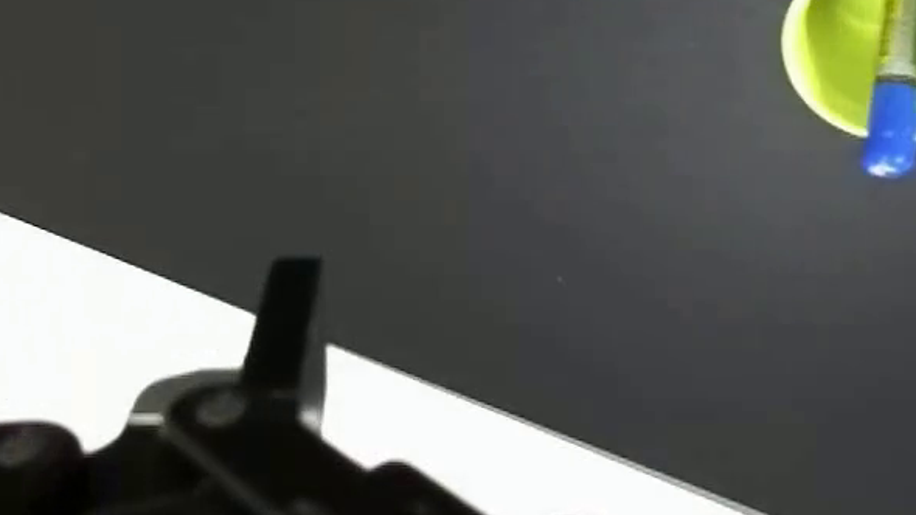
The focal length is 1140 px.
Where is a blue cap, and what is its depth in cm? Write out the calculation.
Location: (891, 106)
Opposite edges: (886, 178), (900, 81)
Size in the image = sqrt((900 - 886)^2 + (178 - 81)^2) = 98 px
Actual size: about 4.1 cm
Distance = focal length * actual size / size in the image = 1140 * 4.1 / 98 = 47.7 cm
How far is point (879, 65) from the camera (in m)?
0.473
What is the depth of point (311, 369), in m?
0.133
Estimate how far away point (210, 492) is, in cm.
10.7
